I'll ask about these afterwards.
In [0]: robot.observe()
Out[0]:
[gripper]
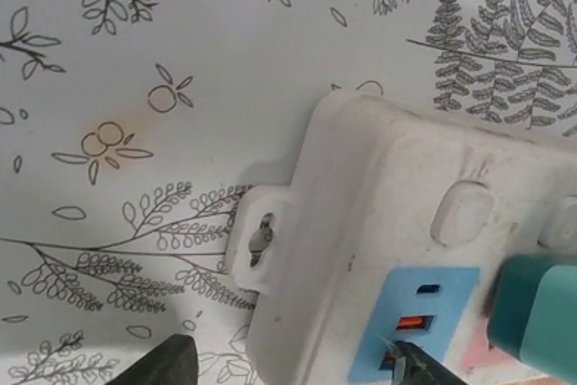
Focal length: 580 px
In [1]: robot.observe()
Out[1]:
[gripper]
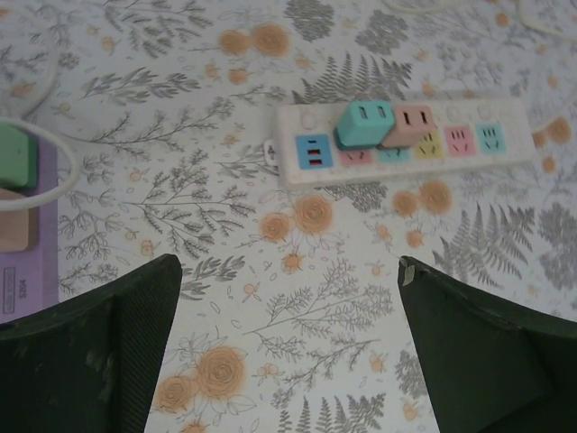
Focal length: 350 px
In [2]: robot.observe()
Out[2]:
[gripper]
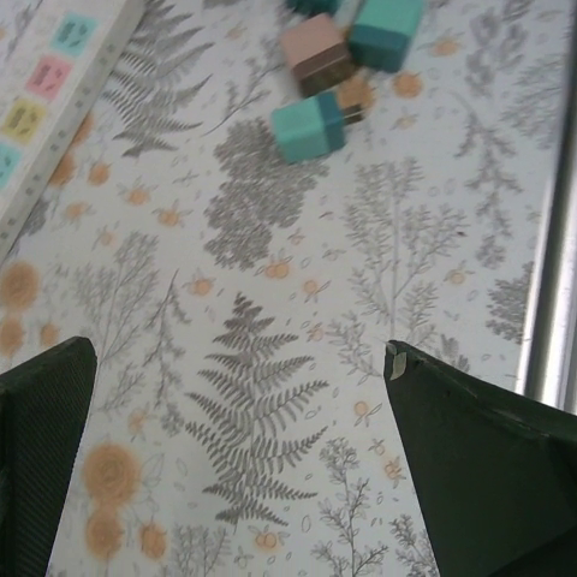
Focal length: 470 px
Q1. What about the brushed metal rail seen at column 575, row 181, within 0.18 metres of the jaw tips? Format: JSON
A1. {"value": false}

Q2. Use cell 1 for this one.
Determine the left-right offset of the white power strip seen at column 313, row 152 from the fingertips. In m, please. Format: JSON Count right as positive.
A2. {"right_m": 0.023}

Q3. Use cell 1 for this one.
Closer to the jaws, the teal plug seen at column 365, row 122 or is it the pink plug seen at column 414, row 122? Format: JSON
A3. {"value": "teal plug"}

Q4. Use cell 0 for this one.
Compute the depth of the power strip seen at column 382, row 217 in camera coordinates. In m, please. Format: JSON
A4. {"value_m": 0.125}

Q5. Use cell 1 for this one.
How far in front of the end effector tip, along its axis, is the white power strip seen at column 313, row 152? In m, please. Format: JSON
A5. {"value_m": 0.185}

